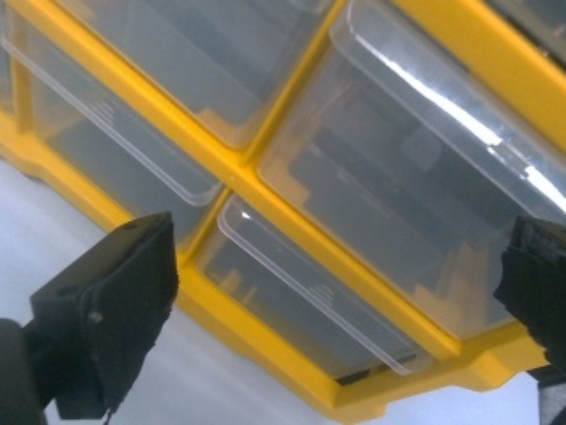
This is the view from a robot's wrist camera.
In this photo, of pixel (515, 140) and pixel (71, 18), the one closer to the camera is pixel (515, 140).
In this photo, of pixel (62, 346) and the drawers at pixel (315, 293), the one closer to the camera is pixel (62, 346).
In this photo, of pixel (200, 284) and pixel (531, 363), the one closer to the camera is pixel (531, 363).
In this photo, of pixel (76, 100) and pixel (497, 404), the one closer to the camera is pixel (76, 100).
The real-world distance between the drawers at pixel (315, 293) and pixel (200, 284) is approximately 0.084 meters.
